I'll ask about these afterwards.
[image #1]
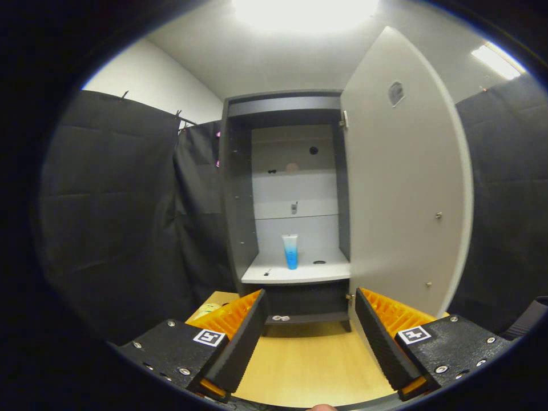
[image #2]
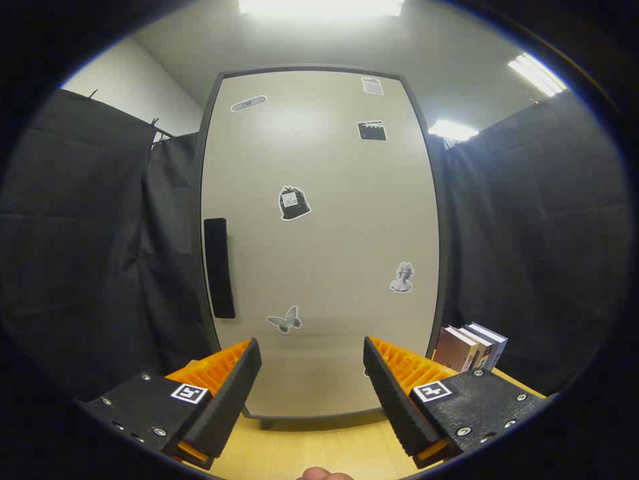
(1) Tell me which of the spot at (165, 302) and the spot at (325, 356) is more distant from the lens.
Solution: The spot at (165, 302) is further away.
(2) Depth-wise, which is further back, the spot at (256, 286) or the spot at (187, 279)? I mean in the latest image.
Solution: It's the spot at (187, 279).
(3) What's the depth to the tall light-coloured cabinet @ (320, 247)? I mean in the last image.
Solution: 29.9 cm.
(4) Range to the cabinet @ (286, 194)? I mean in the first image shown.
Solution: About 74.2 cm from the camera.
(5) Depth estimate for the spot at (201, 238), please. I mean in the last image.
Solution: 28.8 cm or so.
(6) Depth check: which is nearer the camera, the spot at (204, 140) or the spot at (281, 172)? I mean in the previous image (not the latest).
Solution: The nearer one is the spot at (281, 172).
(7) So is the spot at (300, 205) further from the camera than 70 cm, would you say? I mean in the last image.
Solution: No.
